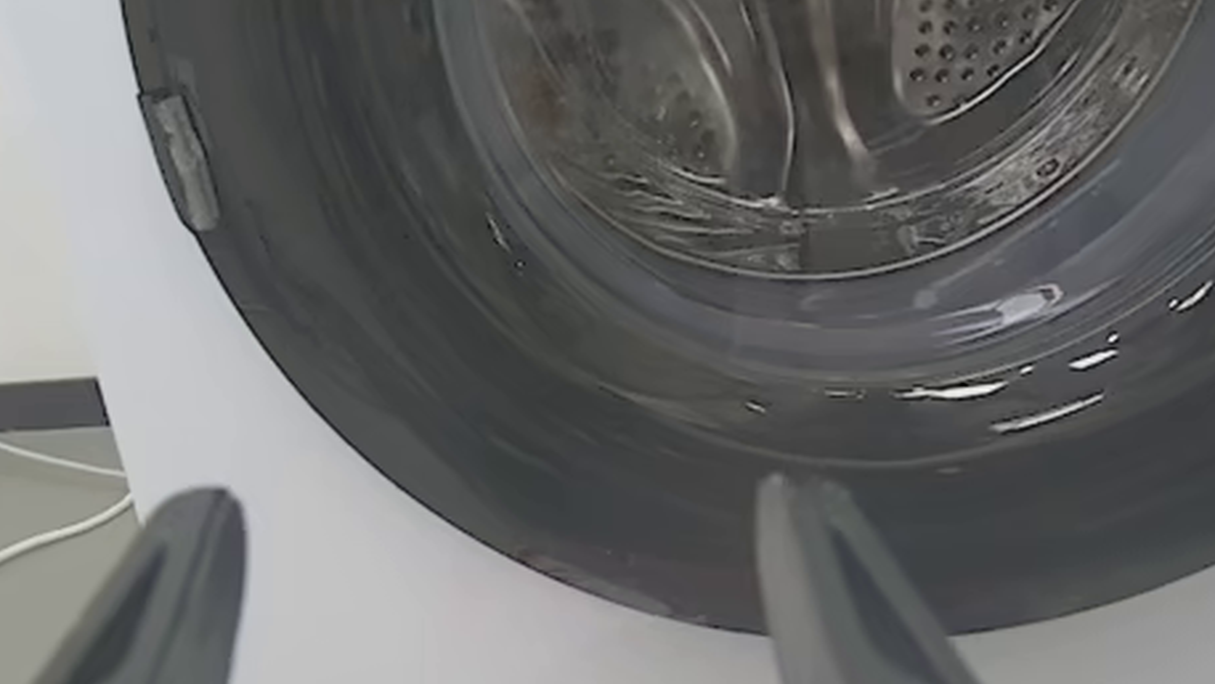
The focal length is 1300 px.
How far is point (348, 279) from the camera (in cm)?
46.1
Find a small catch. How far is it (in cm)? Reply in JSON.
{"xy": [181, 157], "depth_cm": 43.4}
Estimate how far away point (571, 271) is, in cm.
49.7
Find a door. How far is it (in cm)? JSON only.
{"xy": [943, 43], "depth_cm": 48.9}
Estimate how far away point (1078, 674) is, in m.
0.580
